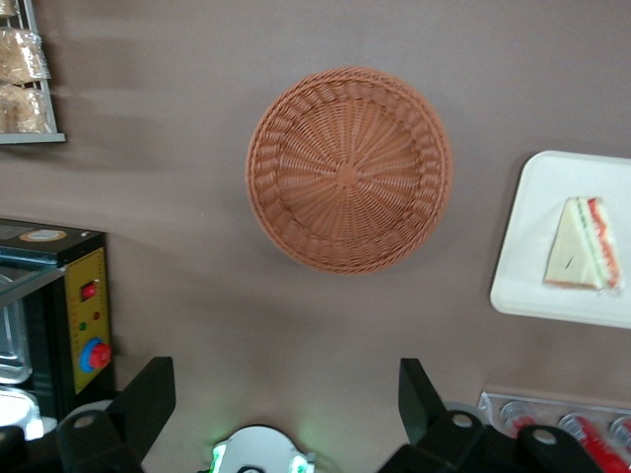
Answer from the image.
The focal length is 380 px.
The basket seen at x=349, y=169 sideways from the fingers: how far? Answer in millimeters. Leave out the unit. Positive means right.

62

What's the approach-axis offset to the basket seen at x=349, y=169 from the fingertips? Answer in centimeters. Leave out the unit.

43.6

